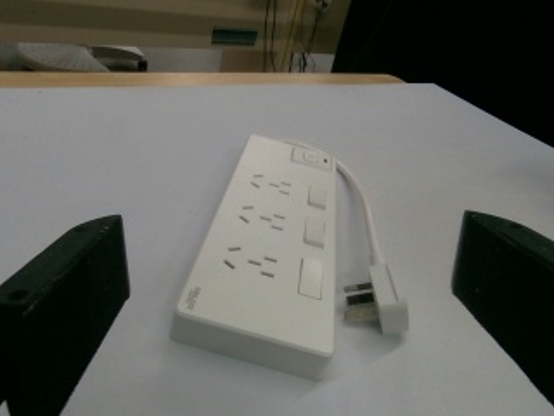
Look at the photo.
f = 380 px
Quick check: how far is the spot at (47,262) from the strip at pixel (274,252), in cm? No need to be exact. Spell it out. seventeen centimetres
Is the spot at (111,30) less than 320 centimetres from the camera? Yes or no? yes
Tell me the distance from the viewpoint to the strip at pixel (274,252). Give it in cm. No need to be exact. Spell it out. twenty-four centimetres
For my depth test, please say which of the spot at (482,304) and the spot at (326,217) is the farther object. the spot at (326,217)
